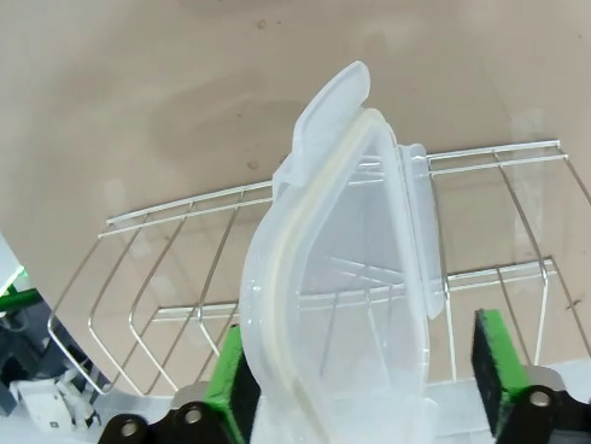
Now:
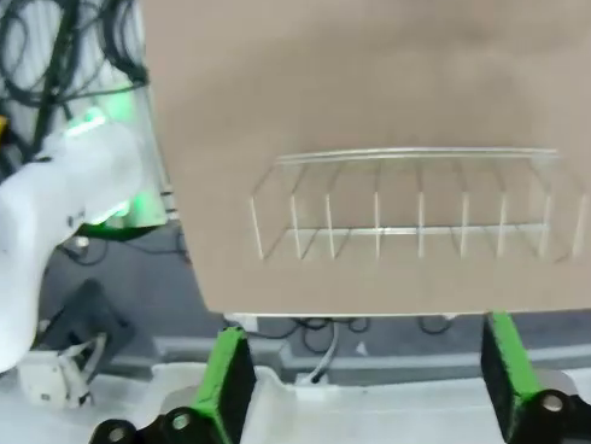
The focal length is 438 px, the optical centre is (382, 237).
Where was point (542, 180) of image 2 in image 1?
[534, 194]
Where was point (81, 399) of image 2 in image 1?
[88, 421]
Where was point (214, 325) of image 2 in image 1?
hidden
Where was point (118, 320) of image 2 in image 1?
hidden
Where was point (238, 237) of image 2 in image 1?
[109, 319]
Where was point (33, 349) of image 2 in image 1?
[32, 378]
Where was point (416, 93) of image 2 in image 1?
[274, 77]
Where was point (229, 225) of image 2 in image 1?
[94, 306]
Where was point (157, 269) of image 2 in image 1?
hidden
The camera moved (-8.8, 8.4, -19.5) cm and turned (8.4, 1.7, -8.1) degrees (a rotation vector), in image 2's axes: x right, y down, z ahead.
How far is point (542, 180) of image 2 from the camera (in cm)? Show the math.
In image 1: (534, 194)
Lens distortion: too large to triangulate
Estimated depth ≈ 44.4 cm
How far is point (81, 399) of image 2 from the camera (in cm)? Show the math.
In image 1: (88, 421)
Lens distortion: too large to triangulate
Estimated depth ≈ 145.4 cm
